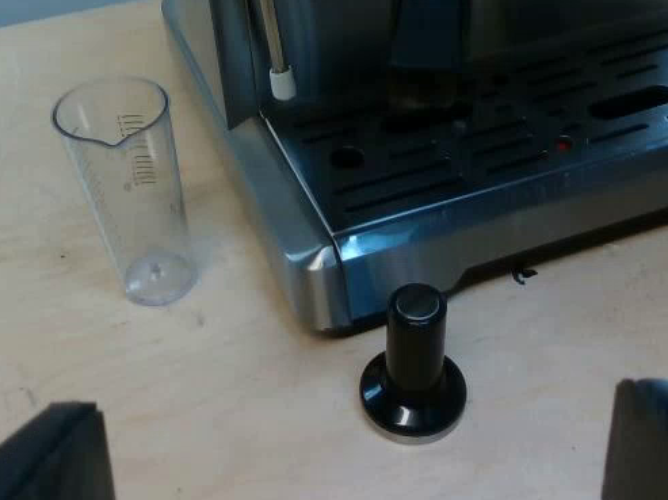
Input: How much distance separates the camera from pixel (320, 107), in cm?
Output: 46.2 centimeters.
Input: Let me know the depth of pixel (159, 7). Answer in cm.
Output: 67.4 centimeters.
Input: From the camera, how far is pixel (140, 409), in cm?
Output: 38.8 centimeters.
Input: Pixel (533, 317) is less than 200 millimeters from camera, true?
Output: No.
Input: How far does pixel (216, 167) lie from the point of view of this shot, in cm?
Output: 52.1 centimeters.
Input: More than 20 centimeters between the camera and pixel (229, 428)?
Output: Yes.
